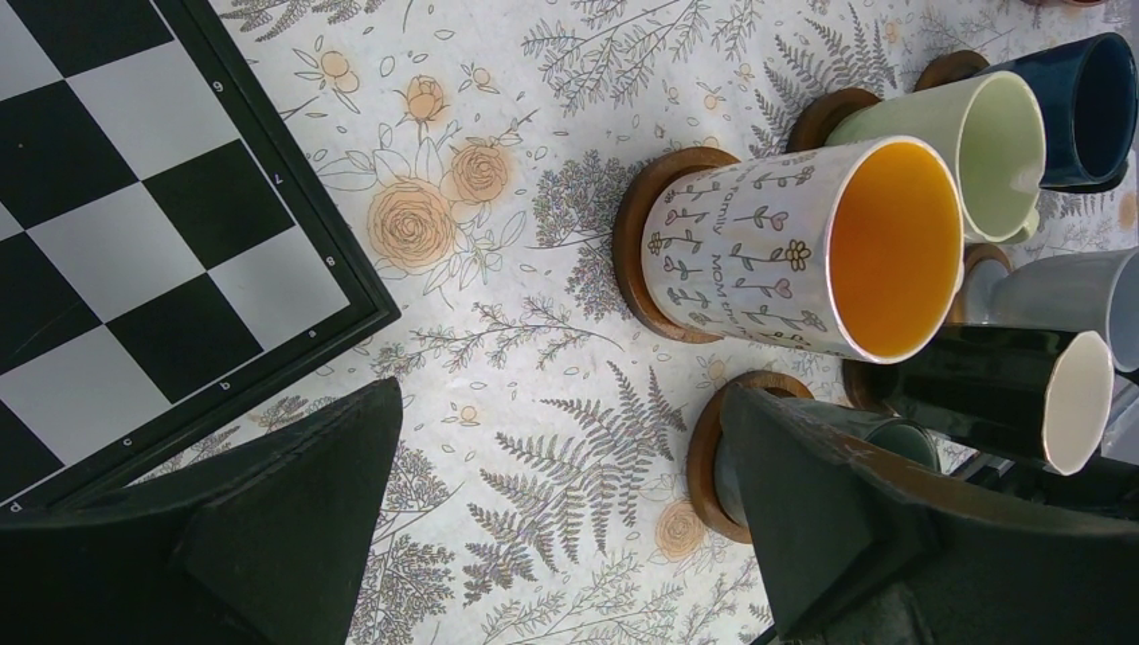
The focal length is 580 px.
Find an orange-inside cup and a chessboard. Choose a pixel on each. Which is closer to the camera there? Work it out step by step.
Orange-inside cup: at (895, 229), depth: about 25.4 cm
Chessboard: at (191, 288), depth: about 20.5 cm
Comparison: 20.5 < 25.4
Answer: chessboard
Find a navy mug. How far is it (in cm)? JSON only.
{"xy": [1077, 74], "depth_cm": 33.8}
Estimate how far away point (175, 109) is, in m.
0.197
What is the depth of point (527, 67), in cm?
27.6
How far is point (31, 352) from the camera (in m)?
0.186
